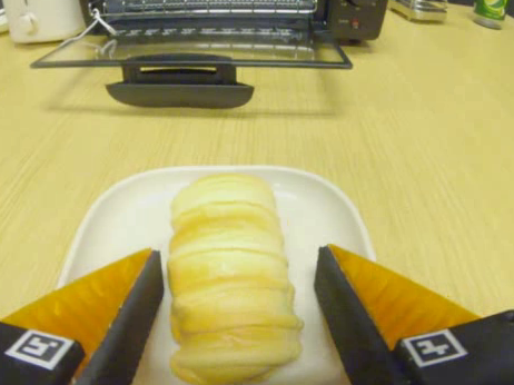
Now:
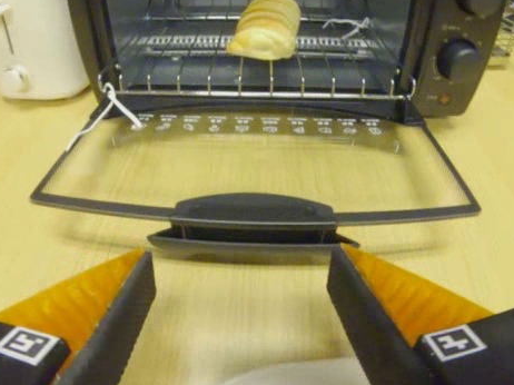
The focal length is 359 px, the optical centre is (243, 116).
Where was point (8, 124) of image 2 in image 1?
[15, 60]
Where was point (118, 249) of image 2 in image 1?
[88, 111]
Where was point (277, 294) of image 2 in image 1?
[195, 131]
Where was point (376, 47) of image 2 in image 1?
out of view
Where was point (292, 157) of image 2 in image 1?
hidden
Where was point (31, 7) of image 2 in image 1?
out of view
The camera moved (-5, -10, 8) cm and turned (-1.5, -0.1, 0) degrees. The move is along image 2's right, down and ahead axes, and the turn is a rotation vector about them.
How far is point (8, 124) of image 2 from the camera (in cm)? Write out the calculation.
In image 1: (15, 60)
Lens distortion: too large to triangulate
Depth by eye: about 29.7 cm
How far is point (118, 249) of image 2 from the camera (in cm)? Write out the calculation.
In image 1: (88, 111)
Lens distortion: too large to triangulate
Depth by eye: about 18.6 cm
